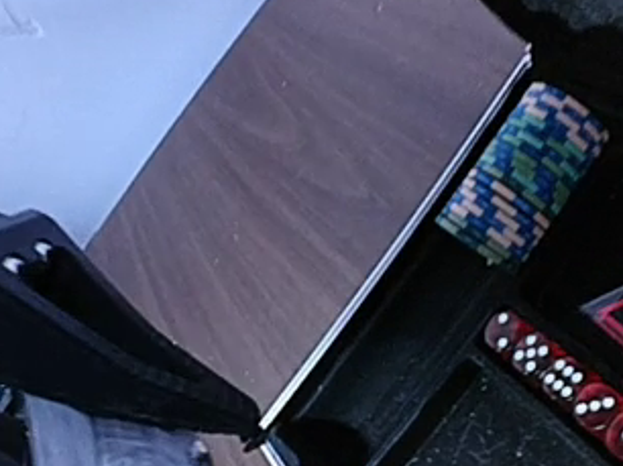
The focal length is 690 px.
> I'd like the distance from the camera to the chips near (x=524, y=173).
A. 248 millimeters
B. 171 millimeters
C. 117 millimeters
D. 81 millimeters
A
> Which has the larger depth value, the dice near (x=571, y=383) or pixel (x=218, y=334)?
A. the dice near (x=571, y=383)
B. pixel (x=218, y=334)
B
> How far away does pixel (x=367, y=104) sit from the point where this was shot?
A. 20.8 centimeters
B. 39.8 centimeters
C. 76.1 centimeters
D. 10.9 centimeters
B
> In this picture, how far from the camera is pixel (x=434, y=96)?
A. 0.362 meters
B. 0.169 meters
A
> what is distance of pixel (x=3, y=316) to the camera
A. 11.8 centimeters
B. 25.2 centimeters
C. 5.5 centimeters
A
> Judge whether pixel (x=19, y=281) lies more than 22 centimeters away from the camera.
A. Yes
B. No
B
